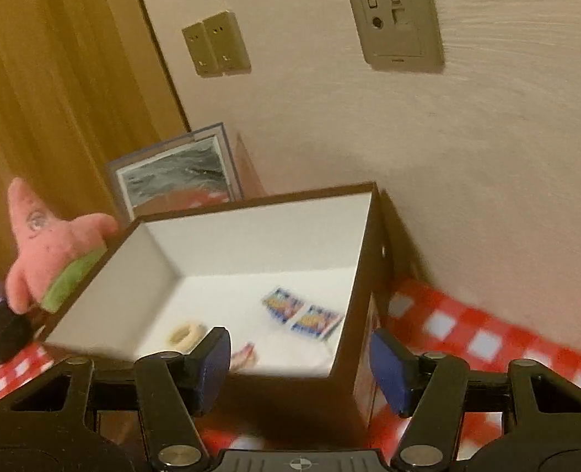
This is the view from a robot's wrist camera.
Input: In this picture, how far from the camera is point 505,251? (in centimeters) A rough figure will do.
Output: Roughly 33 cm.
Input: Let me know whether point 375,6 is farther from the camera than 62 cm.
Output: nope
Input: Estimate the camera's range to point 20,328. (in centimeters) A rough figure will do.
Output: Maybe 58 cm.
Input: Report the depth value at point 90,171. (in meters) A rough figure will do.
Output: Close to 0.68 m.
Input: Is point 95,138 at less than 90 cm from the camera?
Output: yep
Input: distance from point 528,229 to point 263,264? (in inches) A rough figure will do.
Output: The distance is about 12 in.
